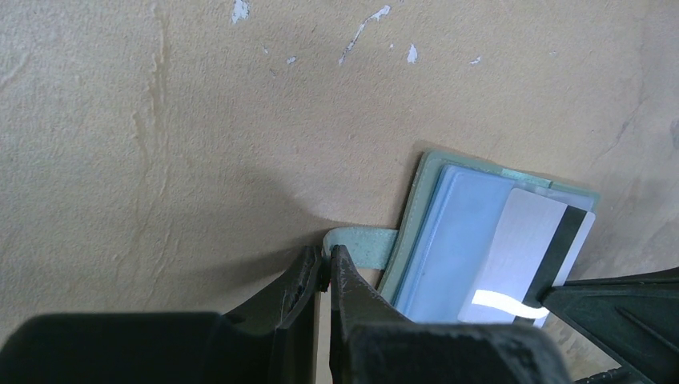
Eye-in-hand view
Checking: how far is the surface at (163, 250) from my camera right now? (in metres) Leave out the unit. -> 0.124
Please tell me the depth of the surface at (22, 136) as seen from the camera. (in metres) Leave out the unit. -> 0.097
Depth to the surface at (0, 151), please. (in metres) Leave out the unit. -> 0.096
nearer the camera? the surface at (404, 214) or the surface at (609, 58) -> surface at (404, 214)
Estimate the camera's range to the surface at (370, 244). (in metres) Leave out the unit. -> 0.163
